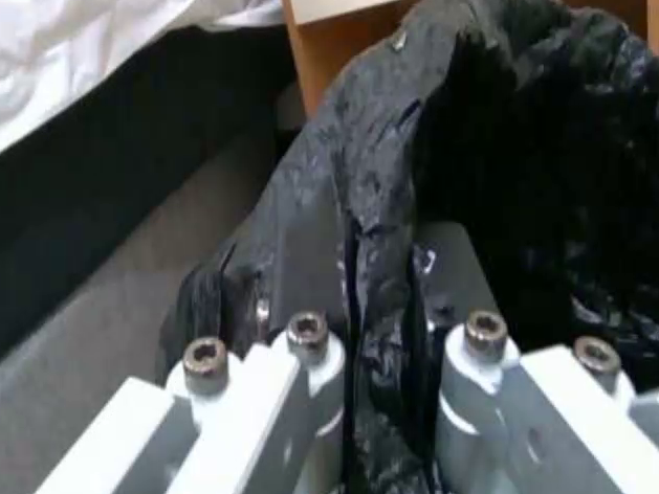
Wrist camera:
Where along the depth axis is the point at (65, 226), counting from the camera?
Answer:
I'd estimate 48.1 centimetres.
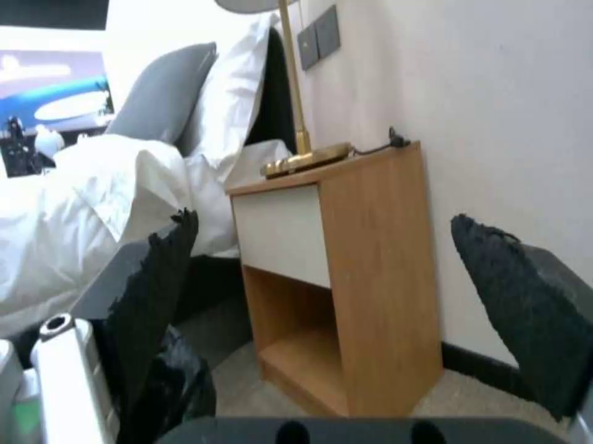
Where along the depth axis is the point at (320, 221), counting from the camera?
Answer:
I'd estimate 55.0 centimetres.
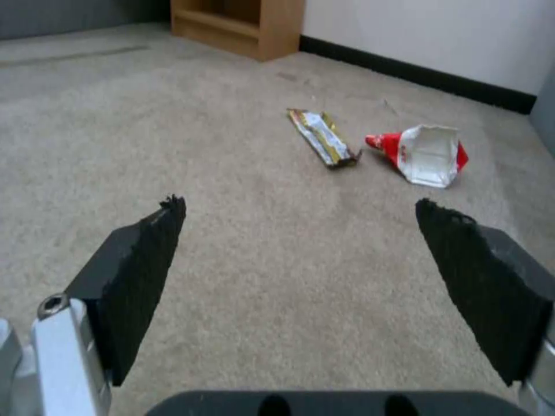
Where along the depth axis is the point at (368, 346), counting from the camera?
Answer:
I'd estimate 23.9 centimetres.
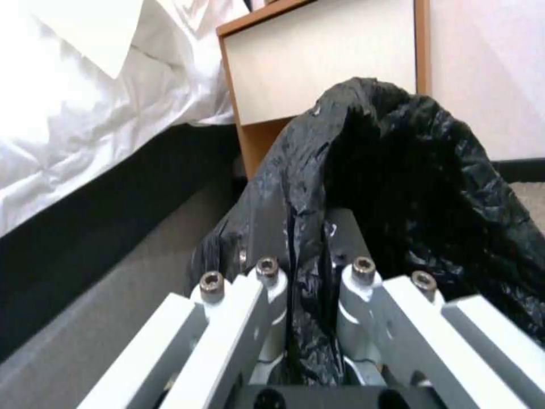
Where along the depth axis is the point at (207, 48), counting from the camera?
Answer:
I'd estimate 68.4 centimetres.
